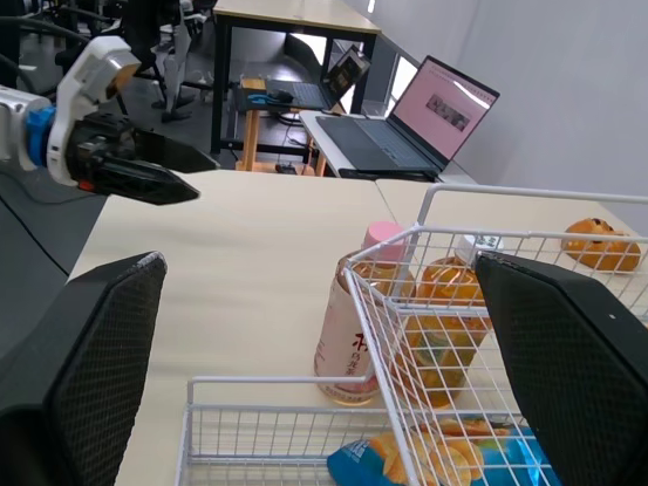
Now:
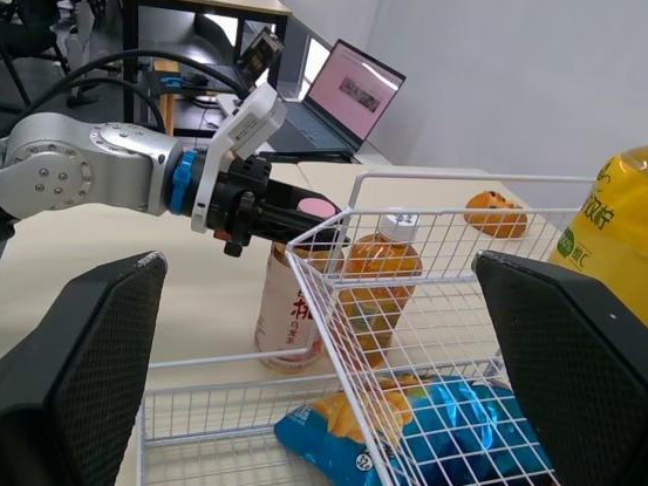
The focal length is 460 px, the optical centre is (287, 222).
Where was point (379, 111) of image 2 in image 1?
[468, 130]
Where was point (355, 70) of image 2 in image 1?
[444, 87]
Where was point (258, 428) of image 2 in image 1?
[310, 458]
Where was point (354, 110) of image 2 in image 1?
[441, 129]
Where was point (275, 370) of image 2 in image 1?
[333, 399]
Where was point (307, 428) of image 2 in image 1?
[361, 466]
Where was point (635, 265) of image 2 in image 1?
out of view
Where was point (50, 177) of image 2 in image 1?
moved
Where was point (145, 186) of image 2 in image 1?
moved
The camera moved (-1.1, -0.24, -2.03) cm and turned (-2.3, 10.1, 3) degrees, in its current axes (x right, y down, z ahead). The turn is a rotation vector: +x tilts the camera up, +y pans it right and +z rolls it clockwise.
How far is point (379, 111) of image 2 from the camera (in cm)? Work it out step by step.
Match in image 1: (468, 130)
Lens distortion: small
With the camera's turn undone = (468, 130) rotated by (2.3, -10.1, -3) degrees = (376, 109)
Shift in x = 376 - 379 = -3 px, too small to triangulate
Estimated depth: about 112.4 cm
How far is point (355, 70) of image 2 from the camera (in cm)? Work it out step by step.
Match in image 1: (444, 87)
Lens distortion: small
With the camera's turn undone = (444, 87) rotated by (2.3, -10.1, -3) degrees = (352, 67)
Shift in x = 352 - 355 = -3 px, too small to triangulate
Estimated depth: about 121.6 cm
